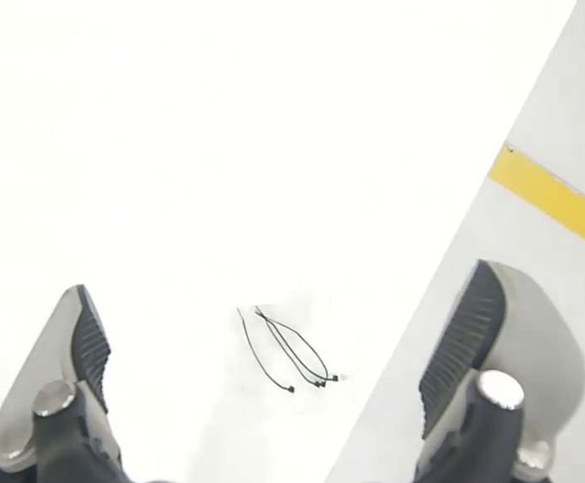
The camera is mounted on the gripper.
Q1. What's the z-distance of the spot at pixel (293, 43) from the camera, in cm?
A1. About 32.5 cm.

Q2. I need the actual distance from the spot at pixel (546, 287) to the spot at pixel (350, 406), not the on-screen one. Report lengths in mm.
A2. About 1027 mm.

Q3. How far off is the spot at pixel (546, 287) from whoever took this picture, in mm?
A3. About 1106 mm.

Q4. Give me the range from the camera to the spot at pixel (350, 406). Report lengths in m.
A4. About 0.329 m.

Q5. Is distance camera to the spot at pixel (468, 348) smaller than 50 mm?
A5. No.

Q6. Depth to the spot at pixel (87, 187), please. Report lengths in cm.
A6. About 29.8 cm.

